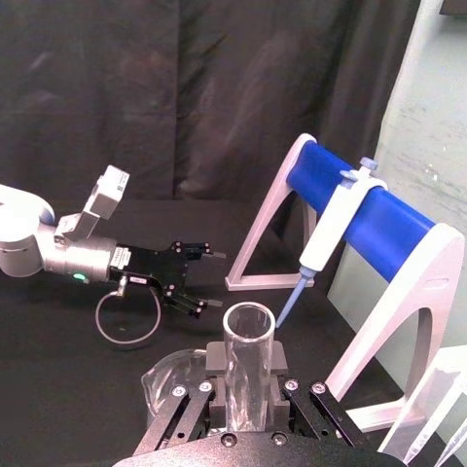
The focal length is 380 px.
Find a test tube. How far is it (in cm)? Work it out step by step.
Pixel: (247, 321)
Edges: (227, 366), (270, 366)
Size in pixels = 270 - 227 = 43 px
Real size ≈ 1.6 cm
Depth = focal length × real size / size in pixels = 380 × 1.6 / 43 = 14.1 cm
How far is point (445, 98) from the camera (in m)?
0.756
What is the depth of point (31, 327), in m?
0.526
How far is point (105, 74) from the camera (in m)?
0.759
